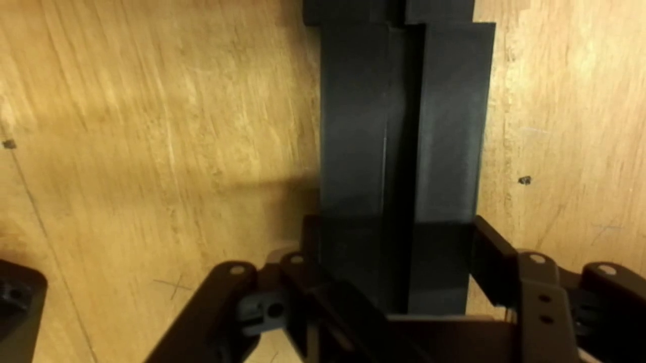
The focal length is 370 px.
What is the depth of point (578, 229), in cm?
18.0
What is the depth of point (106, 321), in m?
0.192
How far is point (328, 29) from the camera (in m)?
0.126
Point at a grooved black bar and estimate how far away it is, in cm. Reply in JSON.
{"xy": [458, 48], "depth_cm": 12.9}
